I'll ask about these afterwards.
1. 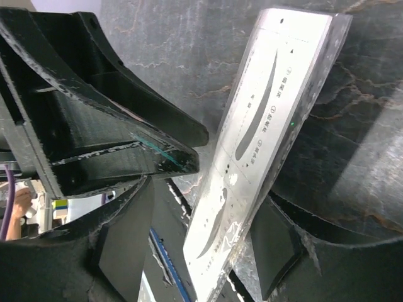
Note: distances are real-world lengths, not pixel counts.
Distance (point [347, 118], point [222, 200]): 7 centimeters
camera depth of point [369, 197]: 11 centimeters
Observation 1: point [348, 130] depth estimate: 12 centimeters
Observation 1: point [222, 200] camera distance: 15 centimeters
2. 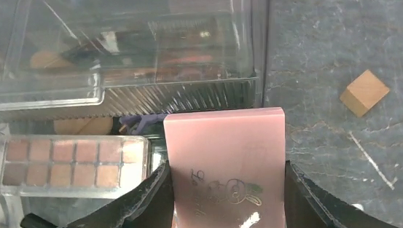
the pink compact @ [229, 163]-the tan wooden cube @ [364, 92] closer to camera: the pink compact
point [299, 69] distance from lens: 34 centimeters
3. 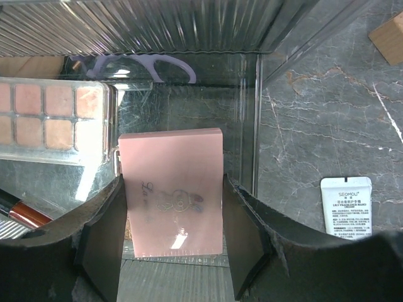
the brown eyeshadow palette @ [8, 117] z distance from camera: 17 centimeters
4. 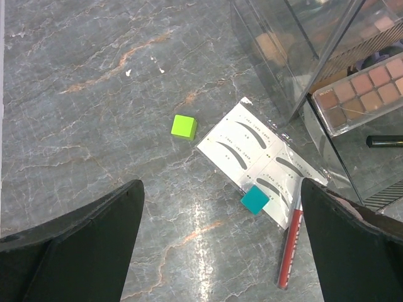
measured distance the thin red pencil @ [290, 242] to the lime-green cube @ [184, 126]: 19 centimeters
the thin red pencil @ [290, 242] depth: 31 centimeters
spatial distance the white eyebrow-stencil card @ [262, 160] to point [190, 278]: 17 centimeters
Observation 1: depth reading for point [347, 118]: 12 centimeters
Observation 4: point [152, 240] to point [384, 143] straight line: 29 centimeters
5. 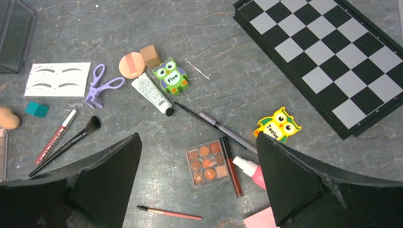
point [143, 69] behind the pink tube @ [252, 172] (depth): 9 centimeters
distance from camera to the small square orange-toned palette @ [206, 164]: 36 centimeters
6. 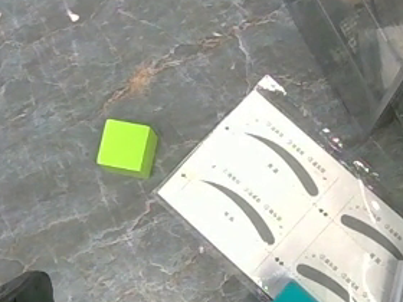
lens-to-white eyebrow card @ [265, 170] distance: 35 centimeters
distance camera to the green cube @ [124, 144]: 33 centimeters
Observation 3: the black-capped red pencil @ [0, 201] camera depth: 17 centimeters
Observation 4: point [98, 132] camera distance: 38 centimeters
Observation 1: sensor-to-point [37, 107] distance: 14 centimeters
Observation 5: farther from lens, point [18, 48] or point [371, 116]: point [18, 48]
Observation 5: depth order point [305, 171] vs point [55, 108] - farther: point [55, 108]
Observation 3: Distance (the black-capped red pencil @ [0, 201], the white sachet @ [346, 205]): 25 centimeters
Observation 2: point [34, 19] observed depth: 31 centimeters
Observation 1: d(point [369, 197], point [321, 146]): 3 centimeters
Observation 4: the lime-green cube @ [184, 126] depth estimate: 34 centimeters
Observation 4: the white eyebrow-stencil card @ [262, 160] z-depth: 34 centimeters
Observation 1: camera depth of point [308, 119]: 14 centimeters
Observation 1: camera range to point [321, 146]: 13 centimeters
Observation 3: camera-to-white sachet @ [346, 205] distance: 22 centimeters
